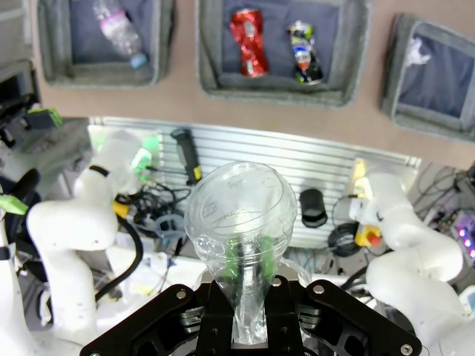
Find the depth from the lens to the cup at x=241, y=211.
~4.4 inches

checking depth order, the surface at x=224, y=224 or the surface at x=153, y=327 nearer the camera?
the surface at x=153, y=327

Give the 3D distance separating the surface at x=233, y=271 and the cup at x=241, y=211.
~1.0 inches

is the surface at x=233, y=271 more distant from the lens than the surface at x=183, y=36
no

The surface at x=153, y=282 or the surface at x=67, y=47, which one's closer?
the surface at x=67, y=47

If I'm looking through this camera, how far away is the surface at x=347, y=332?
~3.3 inches

